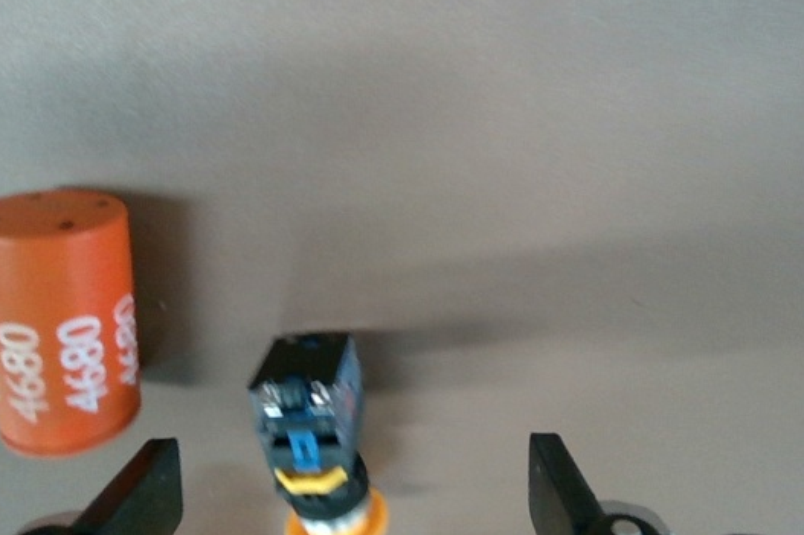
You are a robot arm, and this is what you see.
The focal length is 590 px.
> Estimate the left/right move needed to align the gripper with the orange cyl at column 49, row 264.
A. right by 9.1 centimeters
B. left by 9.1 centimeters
B
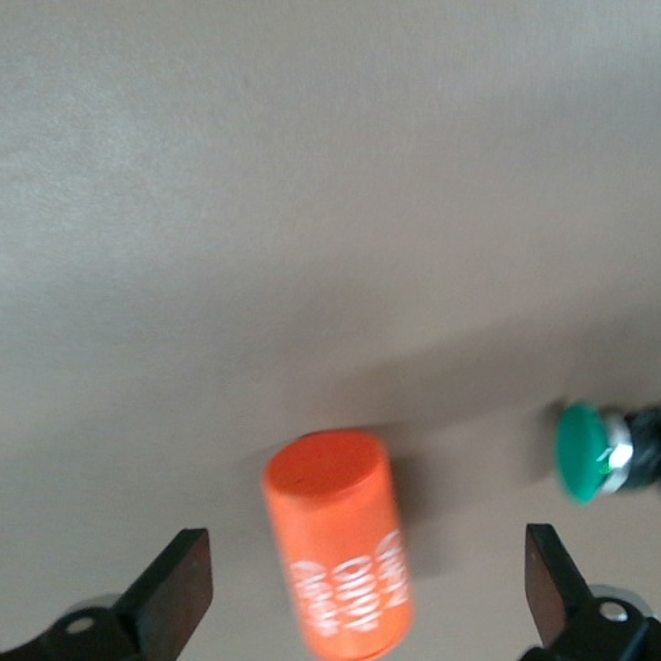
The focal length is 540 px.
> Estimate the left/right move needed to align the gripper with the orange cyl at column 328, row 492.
left by 1.6 centimeters
